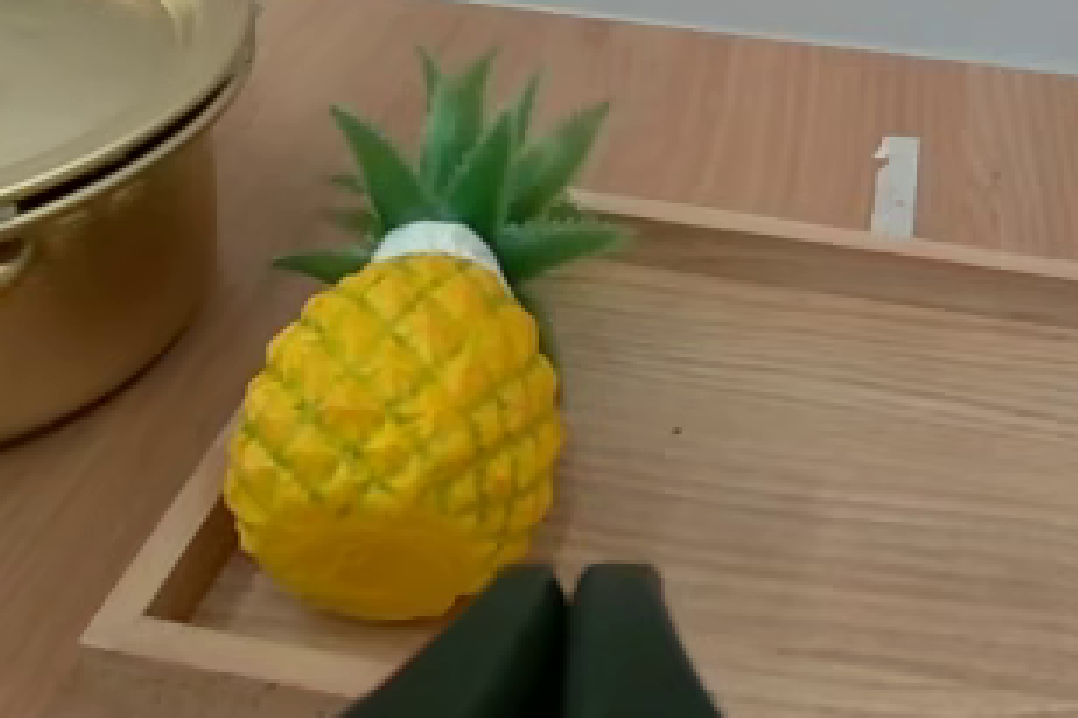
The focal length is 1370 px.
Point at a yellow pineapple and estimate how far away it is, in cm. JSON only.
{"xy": [397, 436], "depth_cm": 22.5}
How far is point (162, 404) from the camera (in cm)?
31.8
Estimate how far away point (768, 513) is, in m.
0.289
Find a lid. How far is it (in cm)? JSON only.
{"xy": [47, 29], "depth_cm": 31.2}
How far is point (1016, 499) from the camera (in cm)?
29.6
